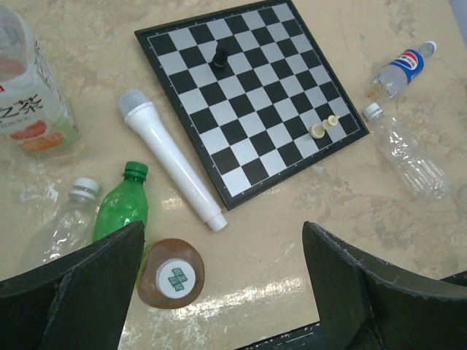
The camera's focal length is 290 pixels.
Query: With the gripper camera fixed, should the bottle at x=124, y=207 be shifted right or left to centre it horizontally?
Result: right
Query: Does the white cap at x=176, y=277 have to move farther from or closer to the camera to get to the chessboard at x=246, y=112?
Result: farther
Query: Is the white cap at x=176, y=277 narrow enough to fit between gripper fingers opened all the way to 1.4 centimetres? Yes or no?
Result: No.
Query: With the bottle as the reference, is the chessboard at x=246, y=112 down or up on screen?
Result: up
